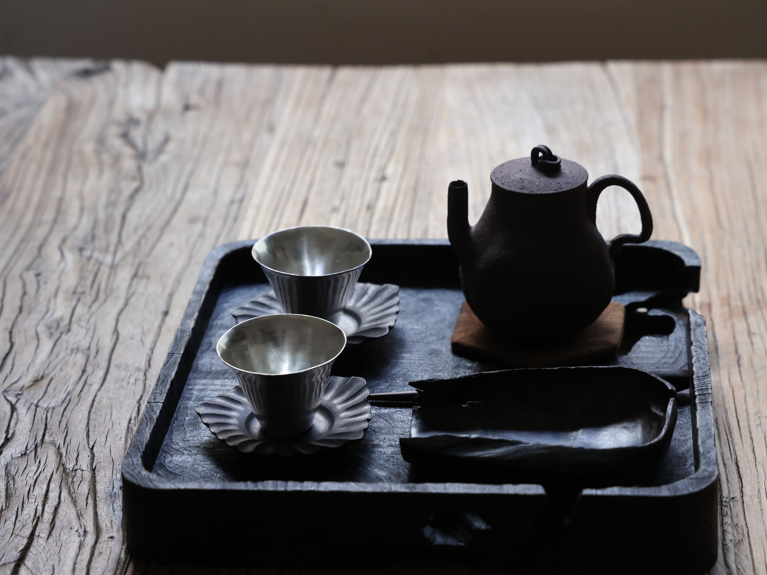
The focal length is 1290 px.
| the black leaf-shaped dish seen at (544, 422) len | 144 millimeters |
| the silver cup seen at (283, 367) measured width | 67 millimeters |
| the dark clay teapot measured width | 110 millimeters |
| true-size winner the flower-shaped metal saucer seen at (322, 433) vs the teapot lid | The flower-shaped metal saucer |
